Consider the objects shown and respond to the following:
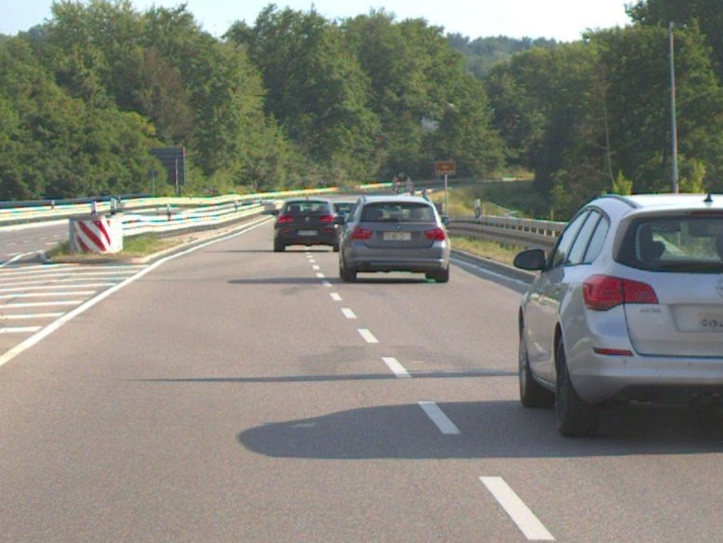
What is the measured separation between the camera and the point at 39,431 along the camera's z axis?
19856 millimetres

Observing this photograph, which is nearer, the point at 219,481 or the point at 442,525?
the point at 442,525

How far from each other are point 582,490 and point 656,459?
2.01 metres

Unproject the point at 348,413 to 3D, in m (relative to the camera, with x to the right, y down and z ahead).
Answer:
(-0.09, 0.96, 21.70)

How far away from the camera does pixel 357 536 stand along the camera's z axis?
14.1m

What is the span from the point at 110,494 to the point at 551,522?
2438mm

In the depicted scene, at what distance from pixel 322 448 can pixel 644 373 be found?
6.47 ft

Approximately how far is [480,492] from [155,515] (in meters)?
1.93

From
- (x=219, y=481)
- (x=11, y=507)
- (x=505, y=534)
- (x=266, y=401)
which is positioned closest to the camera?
(x=505, y=534)

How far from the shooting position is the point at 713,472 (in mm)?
17303

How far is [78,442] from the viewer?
19042 millimetres

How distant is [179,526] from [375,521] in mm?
984

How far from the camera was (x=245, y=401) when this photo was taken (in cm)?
2280

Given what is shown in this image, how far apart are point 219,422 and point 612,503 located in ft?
18.6

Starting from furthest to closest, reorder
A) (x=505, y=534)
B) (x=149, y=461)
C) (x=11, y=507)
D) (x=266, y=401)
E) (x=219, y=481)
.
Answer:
(x=266, y=401)
(x=149, y=461)
(x=219, y=481)
(x=11, y=507)
(x=505, y=534)

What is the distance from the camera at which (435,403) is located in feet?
74.0

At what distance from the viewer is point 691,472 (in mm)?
17256

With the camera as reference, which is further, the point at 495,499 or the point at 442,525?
the point at 495,499

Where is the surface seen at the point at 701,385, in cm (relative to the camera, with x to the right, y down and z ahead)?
(190, 63, 1785)

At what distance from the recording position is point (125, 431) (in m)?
19.9

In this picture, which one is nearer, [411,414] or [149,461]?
[149,461]

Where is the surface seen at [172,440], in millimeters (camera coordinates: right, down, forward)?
(-1141, 1011, 19235)

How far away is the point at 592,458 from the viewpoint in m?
18.2
